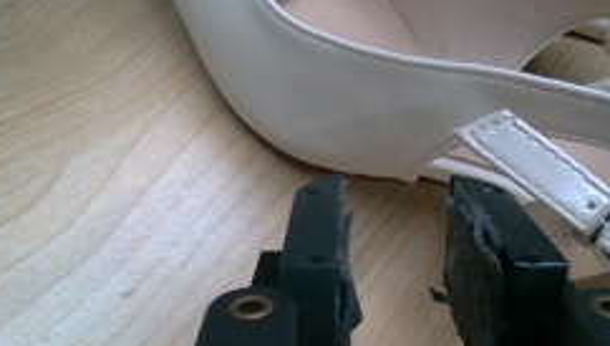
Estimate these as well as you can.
| closer to viewer pixel 419,66 vs pixel 129,157 | pixel 419,66 |
| closer to viewer pixel 180,195 vs pixel 359,56 | pixel 359,56 |
| pixel 389,102 camera distance | 12.4 centimeters |
| pixel 260,54 range from camera | 14.4 centimeters |
| pixel 132,203 observed depth | 14.3 centimeters |
| point-to-point distance pixel 260,54–pixel 419,66 | 4.6 centimeters |
| pixel 180,195 to pixel 132,203 straight line | 1.2 centimeters |
